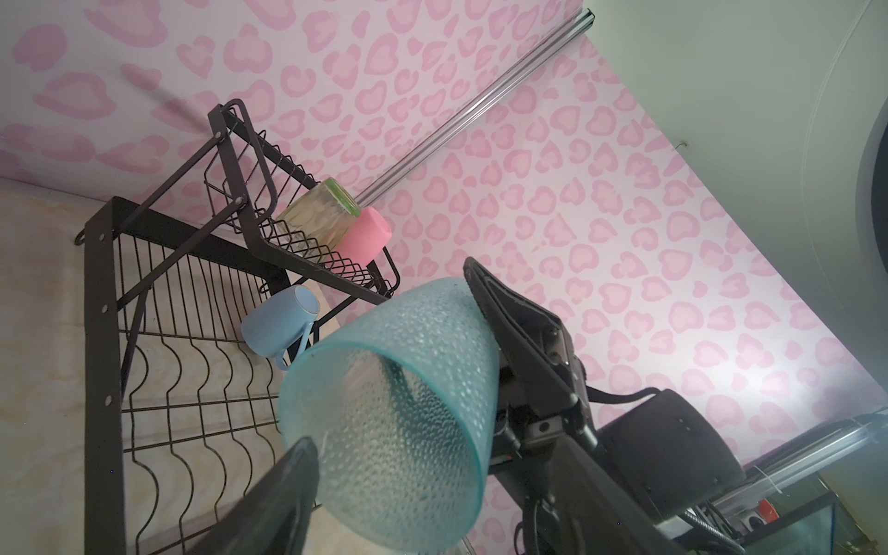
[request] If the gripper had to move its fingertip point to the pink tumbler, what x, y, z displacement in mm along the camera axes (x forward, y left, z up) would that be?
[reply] 385, 101, 109
